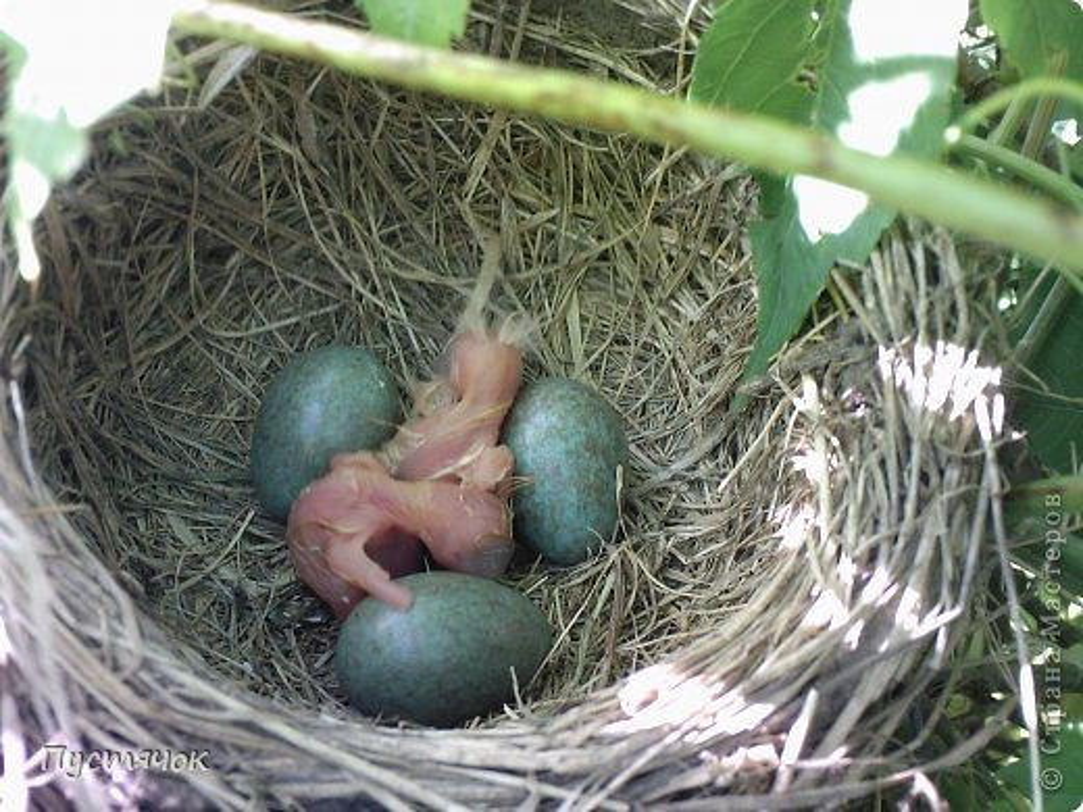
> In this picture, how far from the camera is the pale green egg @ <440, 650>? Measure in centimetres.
~26.6 centimetres
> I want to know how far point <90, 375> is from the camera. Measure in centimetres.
~28.9 centimetres
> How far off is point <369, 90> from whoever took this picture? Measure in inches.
~12.2 inches
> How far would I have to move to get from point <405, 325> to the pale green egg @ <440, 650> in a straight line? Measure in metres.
~0.070 metres
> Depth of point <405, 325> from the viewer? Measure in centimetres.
~31.9 centimetres
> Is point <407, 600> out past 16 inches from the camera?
no
